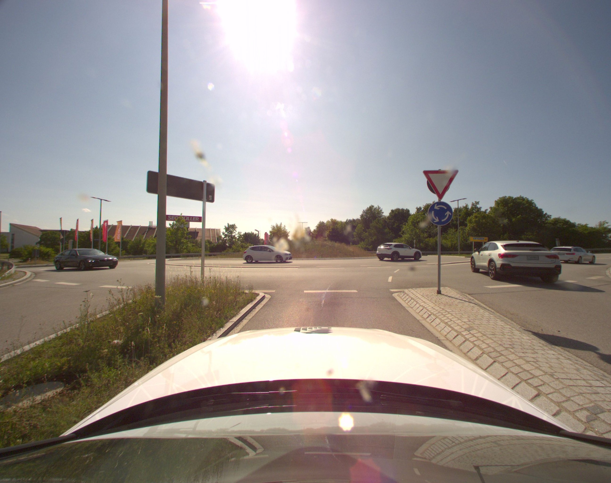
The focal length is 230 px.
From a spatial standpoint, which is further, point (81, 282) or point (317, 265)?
point (317, 265)

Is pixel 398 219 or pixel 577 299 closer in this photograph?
pixel 577 299

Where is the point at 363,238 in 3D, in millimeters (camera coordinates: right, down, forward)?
(14653, -517, 62656)

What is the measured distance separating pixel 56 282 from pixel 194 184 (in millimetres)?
9088

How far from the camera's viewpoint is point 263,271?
12.2m

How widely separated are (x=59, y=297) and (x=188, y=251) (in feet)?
163

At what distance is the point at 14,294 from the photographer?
723 cm

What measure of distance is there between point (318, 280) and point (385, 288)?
2.58 m

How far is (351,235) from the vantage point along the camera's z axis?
73723mm

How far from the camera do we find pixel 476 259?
1109 cm

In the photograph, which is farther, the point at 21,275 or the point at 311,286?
the point at 21,275

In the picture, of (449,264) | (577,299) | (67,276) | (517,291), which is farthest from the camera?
(449,264)

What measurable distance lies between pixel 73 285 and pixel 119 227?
45.1 m

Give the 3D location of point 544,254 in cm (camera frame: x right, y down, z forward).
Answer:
(805, 47, 784)

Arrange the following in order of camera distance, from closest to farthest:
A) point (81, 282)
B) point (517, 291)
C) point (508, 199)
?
point (517, 291), point (81, 282), point (508, 199)

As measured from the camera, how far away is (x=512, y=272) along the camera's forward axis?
8.17m

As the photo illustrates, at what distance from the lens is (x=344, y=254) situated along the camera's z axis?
27.0 meters

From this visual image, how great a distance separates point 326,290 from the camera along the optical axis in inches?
270

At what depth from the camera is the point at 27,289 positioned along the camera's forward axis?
8.16m

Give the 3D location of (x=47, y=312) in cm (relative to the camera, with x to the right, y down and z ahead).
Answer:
(-586, 159, 511)

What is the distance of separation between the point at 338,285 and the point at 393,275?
154 inches

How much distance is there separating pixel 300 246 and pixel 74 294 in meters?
24.1

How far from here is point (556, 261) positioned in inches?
305
